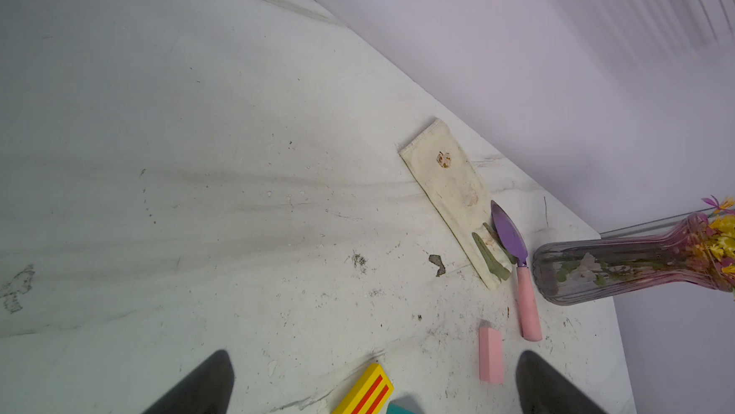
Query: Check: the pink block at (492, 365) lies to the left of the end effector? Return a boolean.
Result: false
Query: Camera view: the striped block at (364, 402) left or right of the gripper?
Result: Easy: left.
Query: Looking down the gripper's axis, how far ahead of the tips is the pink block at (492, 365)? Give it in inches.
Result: That'd be 7 in.
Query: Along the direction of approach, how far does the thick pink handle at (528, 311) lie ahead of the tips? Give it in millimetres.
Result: That'd be 252 mm.
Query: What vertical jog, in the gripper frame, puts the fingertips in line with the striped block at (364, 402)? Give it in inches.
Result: Move 7 in down.
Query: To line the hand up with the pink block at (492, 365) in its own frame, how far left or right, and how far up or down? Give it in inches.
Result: The gripper should go 6 in right and 9 in down.
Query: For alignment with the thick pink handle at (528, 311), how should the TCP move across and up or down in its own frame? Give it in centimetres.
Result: Shift 23 cm right and 23 cm down.
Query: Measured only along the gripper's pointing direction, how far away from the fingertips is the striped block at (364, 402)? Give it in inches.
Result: Estimated 4 in.
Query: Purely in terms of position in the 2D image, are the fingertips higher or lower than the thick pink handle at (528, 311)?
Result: The fingertips are lower in the 2D image.
